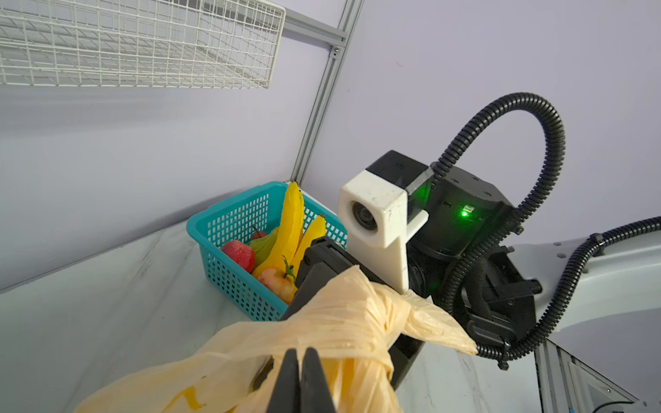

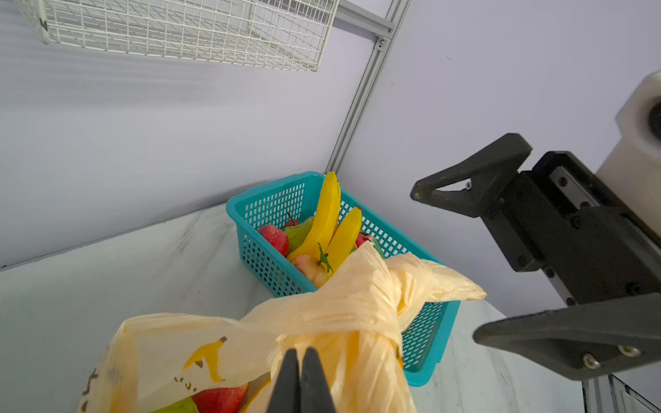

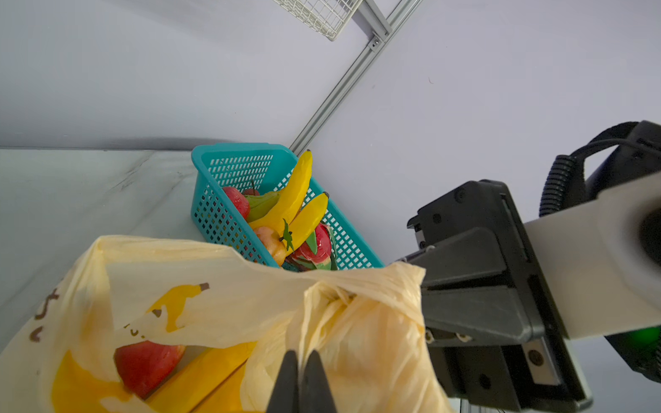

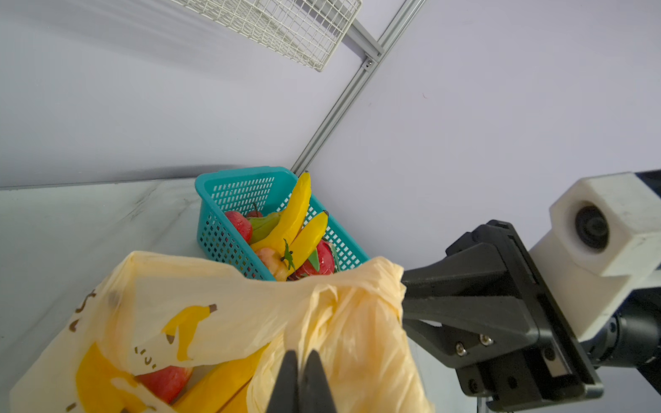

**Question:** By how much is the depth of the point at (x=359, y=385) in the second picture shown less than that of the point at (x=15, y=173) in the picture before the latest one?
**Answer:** 0.197 meters

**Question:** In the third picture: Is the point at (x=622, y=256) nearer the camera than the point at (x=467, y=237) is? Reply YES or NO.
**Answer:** YES

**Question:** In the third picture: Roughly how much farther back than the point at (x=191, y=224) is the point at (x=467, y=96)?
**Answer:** 0.263 meters

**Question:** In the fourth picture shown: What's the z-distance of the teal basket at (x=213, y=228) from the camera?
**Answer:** 0.407 meters

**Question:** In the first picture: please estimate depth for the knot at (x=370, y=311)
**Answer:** 0.136 meters

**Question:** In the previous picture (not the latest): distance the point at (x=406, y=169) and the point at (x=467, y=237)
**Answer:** 0.645 meters

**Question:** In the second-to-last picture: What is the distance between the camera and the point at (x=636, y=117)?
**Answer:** 0.581 meters

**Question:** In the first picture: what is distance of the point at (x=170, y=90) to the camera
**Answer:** 0.423 meters

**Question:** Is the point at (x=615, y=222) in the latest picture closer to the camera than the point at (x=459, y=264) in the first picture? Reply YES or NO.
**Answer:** YES

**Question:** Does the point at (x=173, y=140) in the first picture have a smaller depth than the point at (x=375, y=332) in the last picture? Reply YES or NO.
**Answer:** NO

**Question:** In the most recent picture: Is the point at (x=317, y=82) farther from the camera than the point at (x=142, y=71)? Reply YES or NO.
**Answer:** YES

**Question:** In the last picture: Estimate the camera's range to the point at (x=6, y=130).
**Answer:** 0.294 meters

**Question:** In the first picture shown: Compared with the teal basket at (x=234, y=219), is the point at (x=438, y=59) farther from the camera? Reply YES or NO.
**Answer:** YES

